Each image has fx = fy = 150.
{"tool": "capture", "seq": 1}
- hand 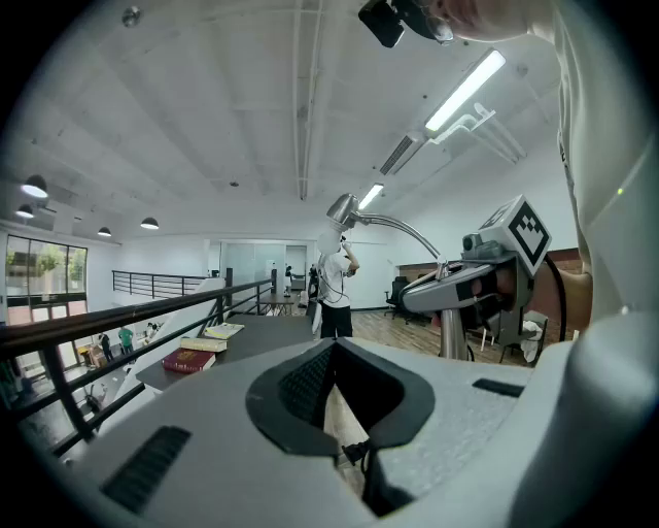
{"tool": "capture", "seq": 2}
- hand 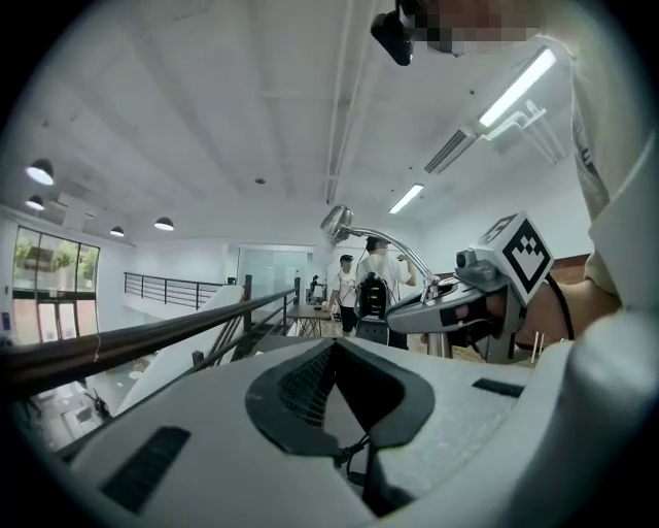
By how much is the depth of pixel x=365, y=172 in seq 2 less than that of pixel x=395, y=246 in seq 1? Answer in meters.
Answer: 1.89 metres.
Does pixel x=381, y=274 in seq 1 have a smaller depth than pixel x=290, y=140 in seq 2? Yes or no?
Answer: No.
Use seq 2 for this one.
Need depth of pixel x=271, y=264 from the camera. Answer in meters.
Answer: 5.40 metres.
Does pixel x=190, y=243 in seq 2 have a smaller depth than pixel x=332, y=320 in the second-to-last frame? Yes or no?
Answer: No.
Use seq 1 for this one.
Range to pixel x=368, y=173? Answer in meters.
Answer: 3.23 metres.
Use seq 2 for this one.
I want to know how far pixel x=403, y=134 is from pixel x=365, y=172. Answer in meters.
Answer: 1.19 metres.
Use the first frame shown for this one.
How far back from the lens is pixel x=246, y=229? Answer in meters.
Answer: 4.36 metres.
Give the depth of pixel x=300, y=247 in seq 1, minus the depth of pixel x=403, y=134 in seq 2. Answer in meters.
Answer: 4.04 metres.
